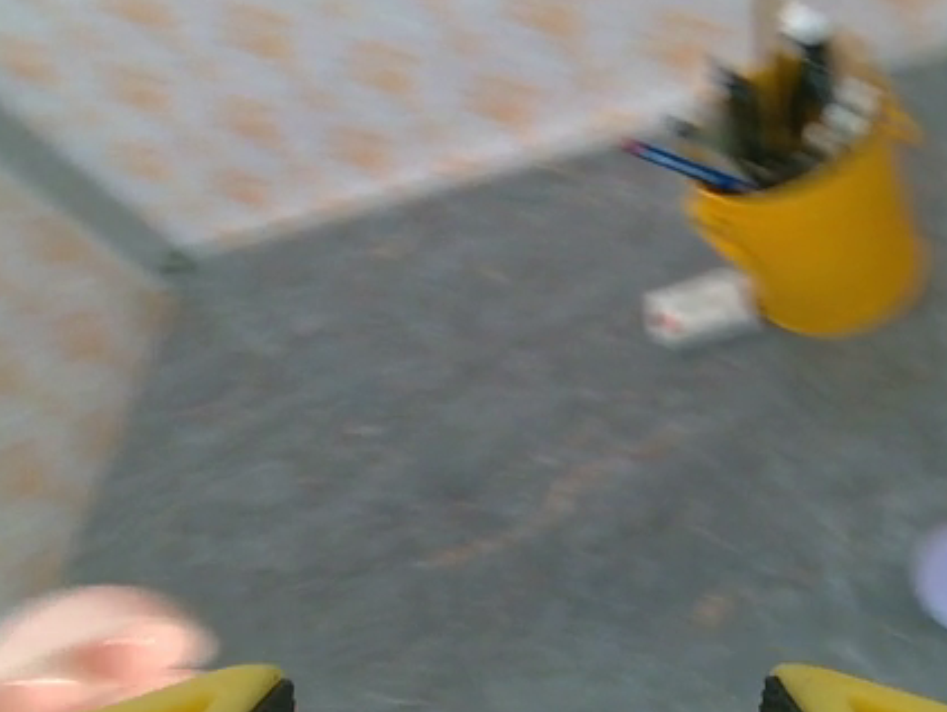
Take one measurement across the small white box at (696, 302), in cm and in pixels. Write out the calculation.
Actual size ≈ 3.8 cm
Edges: (691, 281), (708, 341)
Apparent size = √((708 - 691)² + (341 - 281)²) = 62 px
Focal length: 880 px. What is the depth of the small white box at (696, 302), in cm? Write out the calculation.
Distance from the camera = focal length × actual size / apparent size = 880 × 3.8 / 62 = 53.9 cm
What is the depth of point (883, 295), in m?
0.448
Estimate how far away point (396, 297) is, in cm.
67.0
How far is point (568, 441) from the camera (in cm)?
51.9
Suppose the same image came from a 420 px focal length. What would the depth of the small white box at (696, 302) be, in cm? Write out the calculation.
Distance from the camera = focal length × actual size / apparent size = 420 × 3.8 / 62 = 25.7 cm
